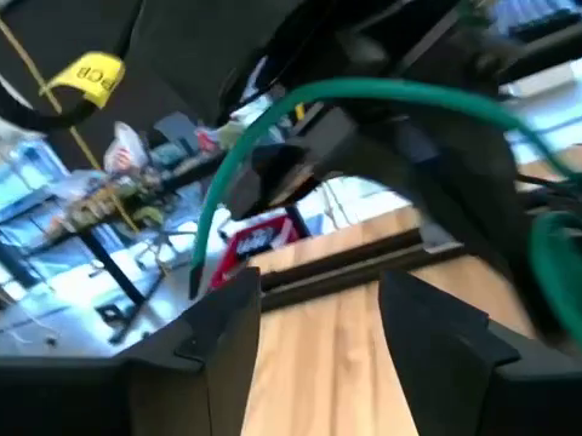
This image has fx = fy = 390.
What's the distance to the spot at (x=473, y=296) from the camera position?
44.8 cm
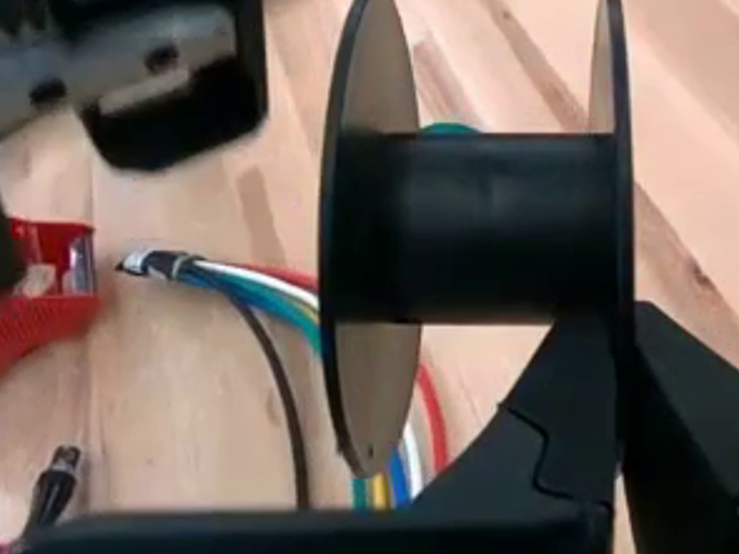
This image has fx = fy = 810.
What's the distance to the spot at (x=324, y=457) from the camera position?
33.7 cm
